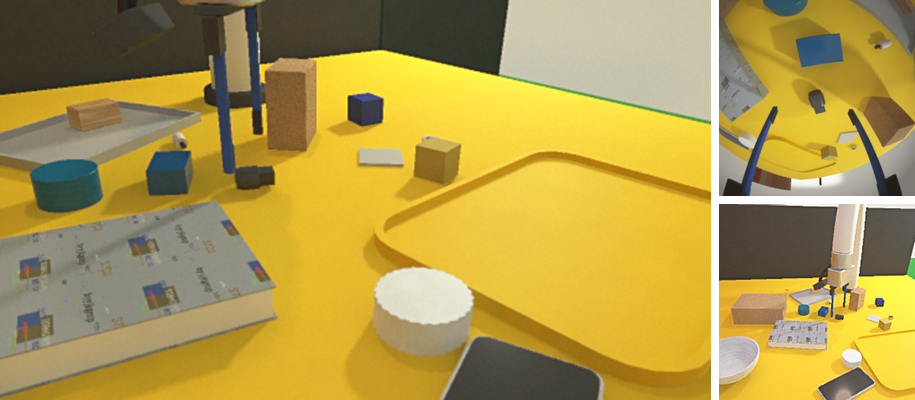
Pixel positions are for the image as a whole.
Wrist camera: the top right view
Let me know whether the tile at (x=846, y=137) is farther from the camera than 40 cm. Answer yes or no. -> no
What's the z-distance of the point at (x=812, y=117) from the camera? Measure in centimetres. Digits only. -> 16.8
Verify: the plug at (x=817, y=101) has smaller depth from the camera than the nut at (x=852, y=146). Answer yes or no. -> yes
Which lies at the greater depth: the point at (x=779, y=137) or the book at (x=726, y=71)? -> point at (x=779, y=137)
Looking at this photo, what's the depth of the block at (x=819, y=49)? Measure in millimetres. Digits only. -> 88
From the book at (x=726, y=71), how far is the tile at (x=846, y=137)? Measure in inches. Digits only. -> 11.0
